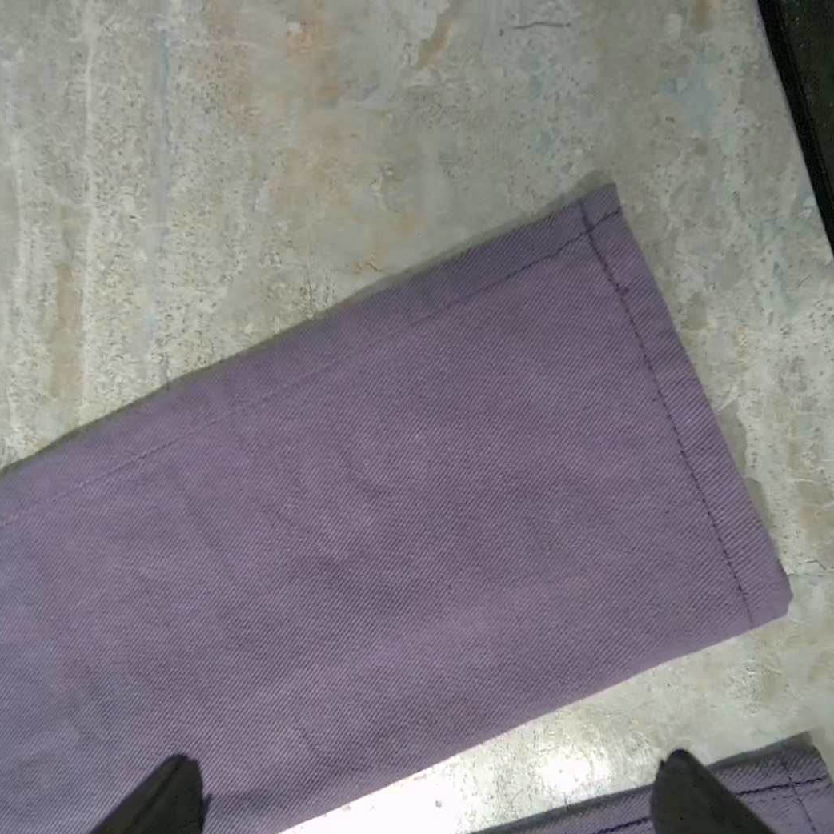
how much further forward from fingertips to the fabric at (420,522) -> 4.1 in
